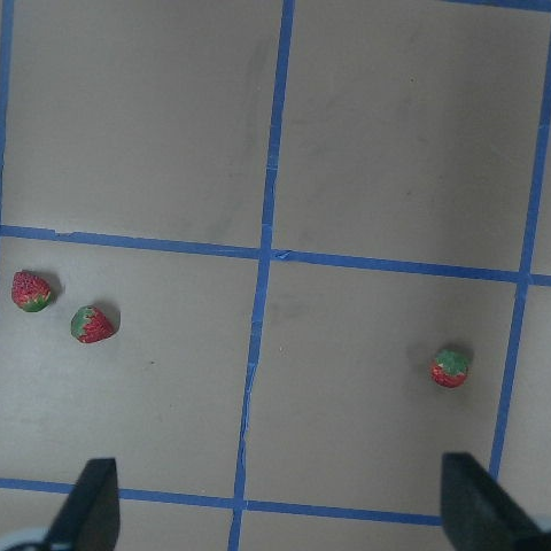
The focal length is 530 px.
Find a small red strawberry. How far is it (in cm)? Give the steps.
Location: (449, 367)
Edge pixels: (444, 386), (455, 351)
Size in pixels = √((455 - 444)² + (386 - 351)²) = 37 px
Actual size ≈ 3.3 cm
Depth = focal length × actual size / size in pixels = 530 × 3.3 / 37 = 47.3 cm
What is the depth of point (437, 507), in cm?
50.9
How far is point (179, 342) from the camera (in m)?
0.493
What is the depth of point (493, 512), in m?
0.116
